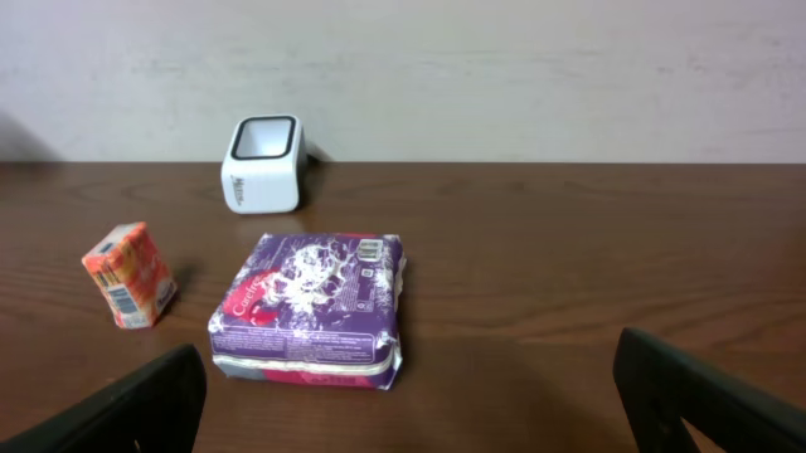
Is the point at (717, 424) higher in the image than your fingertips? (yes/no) no
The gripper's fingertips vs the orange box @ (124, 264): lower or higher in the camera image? lower
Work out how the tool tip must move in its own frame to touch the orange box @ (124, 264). 20.9 centimeters to the left; 8.3 centimeters down; 19.2 centimeters forward
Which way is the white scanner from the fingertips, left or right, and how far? 15.5 centimeters to the left
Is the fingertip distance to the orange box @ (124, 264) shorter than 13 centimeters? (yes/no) no
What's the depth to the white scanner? approx. 46.4 centimeters
